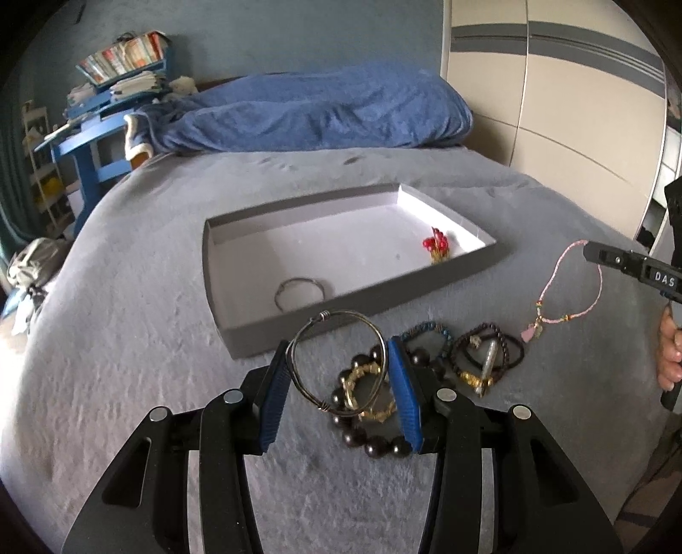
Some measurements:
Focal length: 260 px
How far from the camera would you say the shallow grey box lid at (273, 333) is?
About 177 millimeters.
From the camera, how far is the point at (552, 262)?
About 300 millimeters.
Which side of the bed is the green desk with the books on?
The left side, but the desk is blue.
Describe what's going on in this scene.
A gripper with blue-lined jaws is holding a thin metal bangle over a bed with a grey cover, where several beaded bracelets lie. Behind them is a shallow open box with another bangle and a red ornament inside, and on the right a second hand-held gripper holds a pink bracelet. A blue blanket, a blue desk with books and a pale wardrobe are in the background.
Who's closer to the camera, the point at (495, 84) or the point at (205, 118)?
The point at (205, 118).
